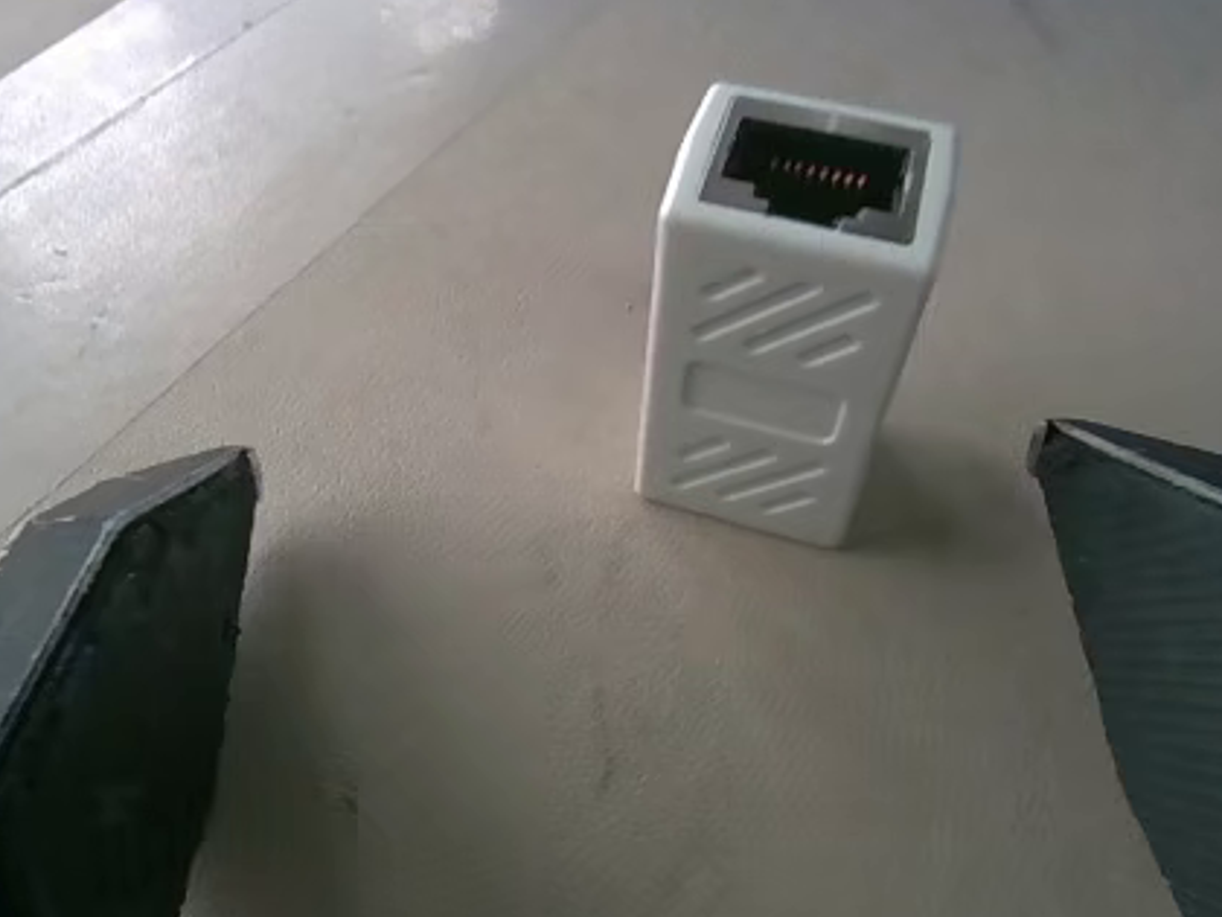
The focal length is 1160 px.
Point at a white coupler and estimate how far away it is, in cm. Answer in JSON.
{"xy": [798, 321], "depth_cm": 8.7}
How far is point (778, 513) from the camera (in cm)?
10.2
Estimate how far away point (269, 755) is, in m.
0.09
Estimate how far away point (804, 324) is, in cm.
8.7
